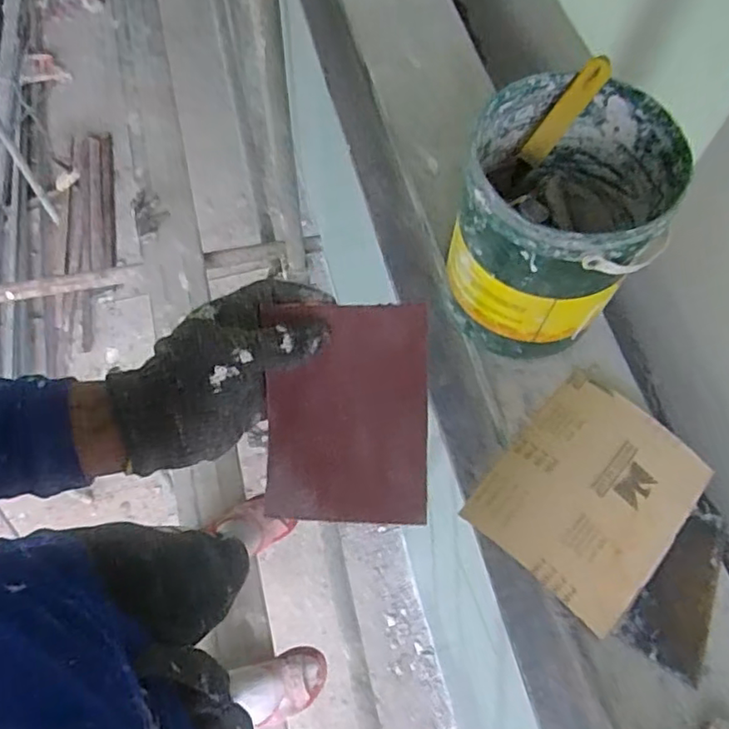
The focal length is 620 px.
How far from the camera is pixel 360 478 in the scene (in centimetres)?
39.4

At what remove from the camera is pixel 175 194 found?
1838 millimetres

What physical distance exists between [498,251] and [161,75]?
1782 millimetres

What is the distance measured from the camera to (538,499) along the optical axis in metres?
0.57

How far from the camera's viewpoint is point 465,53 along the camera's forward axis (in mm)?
735

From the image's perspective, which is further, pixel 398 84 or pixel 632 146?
pixel 398 84

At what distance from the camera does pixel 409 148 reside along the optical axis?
77.5 cm

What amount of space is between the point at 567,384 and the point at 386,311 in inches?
11.91

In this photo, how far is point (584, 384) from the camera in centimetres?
62.5

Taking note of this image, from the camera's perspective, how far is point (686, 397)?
0.76 m

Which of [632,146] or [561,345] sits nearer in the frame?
[632,146]

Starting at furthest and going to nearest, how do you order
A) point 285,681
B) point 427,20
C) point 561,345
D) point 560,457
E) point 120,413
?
point 285,681 > point 427,20 > point 561,345 > point 560,457 > point 120,413

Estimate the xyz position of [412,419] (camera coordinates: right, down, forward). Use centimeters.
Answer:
(3.0, 3.5, 39.2)

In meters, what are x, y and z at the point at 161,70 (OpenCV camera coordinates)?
(-0.633, -0.915, 1.920)

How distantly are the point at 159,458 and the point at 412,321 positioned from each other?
0.18m

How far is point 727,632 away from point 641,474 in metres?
0.15

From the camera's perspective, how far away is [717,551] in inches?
22.00

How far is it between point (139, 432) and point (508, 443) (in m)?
0.37

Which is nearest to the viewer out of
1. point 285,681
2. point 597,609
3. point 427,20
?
point 597,609

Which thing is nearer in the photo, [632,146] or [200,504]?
[632,146]

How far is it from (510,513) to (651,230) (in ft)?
0.89

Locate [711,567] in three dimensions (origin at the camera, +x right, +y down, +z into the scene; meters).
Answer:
(0.312, 0.183, 0.553)

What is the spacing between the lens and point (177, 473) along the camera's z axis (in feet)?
4.45
